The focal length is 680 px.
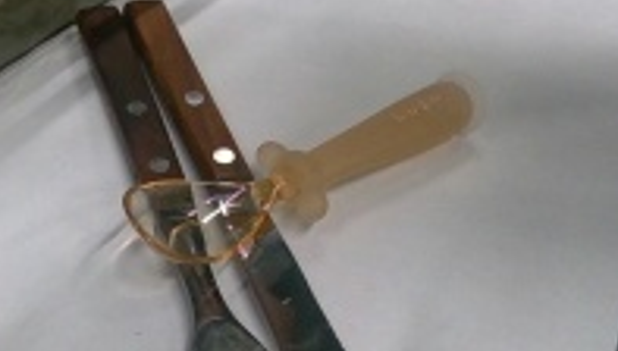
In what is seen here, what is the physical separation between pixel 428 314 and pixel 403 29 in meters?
0.144

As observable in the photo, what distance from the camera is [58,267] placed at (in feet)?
0.556

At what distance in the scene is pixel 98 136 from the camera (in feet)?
0.687

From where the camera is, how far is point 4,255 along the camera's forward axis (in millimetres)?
170

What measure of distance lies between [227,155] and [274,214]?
0.022 metres

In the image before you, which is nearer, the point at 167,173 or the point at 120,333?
the point at 120,333

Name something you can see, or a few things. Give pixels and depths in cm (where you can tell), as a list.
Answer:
- thin tan rubber band [180,220]
- brown wooden handle [123,95]: 21.1 cm
- matching riveted handle [183,92]: 21.5 cm
- pale beige plastic handle [374,145]: 20.5 cm

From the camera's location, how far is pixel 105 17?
23.9cm

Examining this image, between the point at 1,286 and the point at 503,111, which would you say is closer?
the point at 1,286

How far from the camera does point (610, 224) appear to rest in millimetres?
219

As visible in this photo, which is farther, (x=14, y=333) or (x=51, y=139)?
(x=51, y=139)

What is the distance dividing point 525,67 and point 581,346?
132 millimetres

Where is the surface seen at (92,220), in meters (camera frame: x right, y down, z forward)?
(-0.060, 0.013, 0.183)

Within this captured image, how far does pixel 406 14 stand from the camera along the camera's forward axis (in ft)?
0.974

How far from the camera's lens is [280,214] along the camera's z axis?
19.6cm

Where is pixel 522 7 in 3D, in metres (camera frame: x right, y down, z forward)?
(0.091, -0.072, 0.316)

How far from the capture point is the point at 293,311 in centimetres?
16.6

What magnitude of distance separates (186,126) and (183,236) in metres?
0.048
